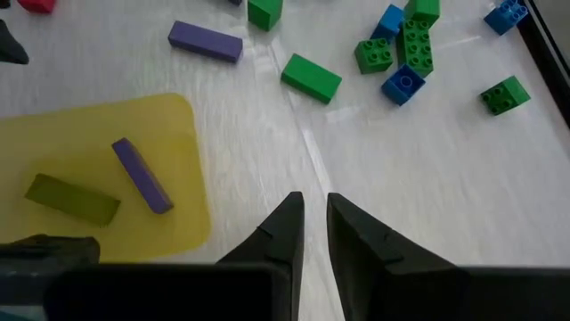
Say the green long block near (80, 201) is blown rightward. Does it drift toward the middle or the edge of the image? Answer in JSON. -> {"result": "the middle"}
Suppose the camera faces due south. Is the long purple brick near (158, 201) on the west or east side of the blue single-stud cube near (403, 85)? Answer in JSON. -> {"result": "east"}
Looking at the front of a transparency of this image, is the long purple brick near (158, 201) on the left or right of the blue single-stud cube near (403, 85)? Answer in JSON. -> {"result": "left"}
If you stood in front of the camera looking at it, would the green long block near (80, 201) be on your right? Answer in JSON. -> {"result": "yes"}
